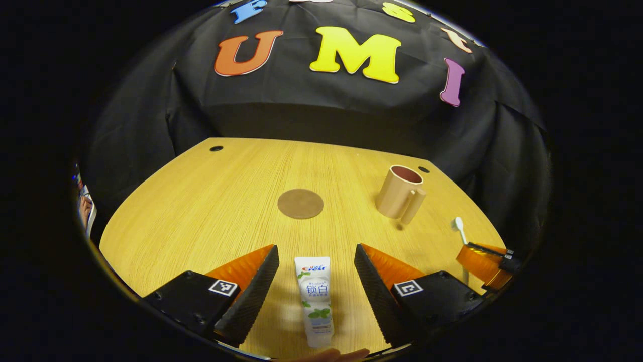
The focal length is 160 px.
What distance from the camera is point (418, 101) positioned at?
47.0 cm

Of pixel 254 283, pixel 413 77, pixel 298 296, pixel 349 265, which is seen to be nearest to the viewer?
pixel 254 283

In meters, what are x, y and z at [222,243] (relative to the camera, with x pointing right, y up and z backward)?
(-0.150, -0.102, -0.201)

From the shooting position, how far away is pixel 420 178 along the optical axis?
0.866ft

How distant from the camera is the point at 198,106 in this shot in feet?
1.49

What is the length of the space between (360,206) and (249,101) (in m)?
0.56

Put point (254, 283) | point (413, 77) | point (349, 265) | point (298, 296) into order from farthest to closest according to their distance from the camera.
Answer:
point (413, 77) → point (349, 265) → point (298, 296) → point (254, 283)

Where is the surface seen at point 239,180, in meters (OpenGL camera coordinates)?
(-0.188, 0.013, -0.348)

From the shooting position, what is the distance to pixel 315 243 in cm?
23.3

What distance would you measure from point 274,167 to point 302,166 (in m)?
0.08

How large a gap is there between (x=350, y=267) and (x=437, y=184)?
1.550 ft

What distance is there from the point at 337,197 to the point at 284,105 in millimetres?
428

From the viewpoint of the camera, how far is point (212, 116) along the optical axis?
0.50 m

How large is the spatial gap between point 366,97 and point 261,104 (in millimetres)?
385

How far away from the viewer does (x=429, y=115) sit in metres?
0.50

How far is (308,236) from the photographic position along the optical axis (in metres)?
0.24

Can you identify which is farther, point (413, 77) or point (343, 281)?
point (413, 77)

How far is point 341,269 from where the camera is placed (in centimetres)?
19.7

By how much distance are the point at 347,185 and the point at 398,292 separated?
0.33m

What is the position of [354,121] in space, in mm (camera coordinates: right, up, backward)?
(132, 271, -549)

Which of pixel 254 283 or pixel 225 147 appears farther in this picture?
pixel 225 147

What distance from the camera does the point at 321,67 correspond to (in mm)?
420
